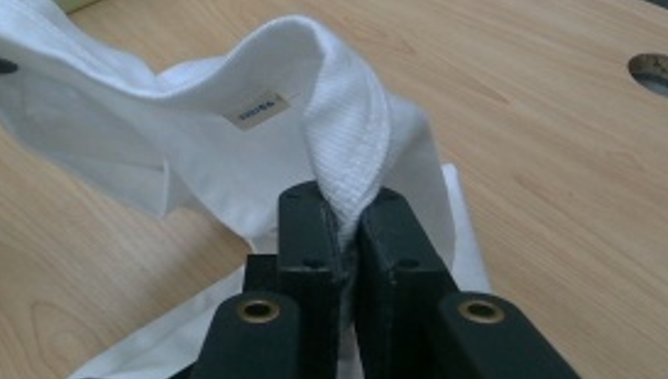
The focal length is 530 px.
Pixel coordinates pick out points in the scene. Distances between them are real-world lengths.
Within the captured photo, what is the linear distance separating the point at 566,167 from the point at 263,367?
290mm

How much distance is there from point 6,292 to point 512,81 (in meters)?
0.318

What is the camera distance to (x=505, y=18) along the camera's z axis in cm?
40.7

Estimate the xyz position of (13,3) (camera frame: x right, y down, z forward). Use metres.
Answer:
(-0.083, -0.048, 0.130)

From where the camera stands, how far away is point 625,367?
0.236 metres

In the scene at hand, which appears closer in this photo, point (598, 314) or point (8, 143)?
point (598, 314)

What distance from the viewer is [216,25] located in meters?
0.377

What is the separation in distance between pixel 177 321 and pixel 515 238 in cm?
17.0

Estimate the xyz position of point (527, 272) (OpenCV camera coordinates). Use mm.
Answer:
(92, 40, 264)

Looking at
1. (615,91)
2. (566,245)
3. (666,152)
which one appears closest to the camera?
(566,245)

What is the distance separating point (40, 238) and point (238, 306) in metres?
0.226

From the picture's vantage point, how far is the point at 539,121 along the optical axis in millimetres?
335

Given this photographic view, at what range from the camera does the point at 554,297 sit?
256mm

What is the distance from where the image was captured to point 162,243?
256 mm

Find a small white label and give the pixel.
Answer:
(258, 116)

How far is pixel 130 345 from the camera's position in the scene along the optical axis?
0.725 ft

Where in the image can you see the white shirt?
(177, 130)

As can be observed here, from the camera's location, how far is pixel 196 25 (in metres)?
0.375

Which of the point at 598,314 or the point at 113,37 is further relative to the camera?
the point at 113,37
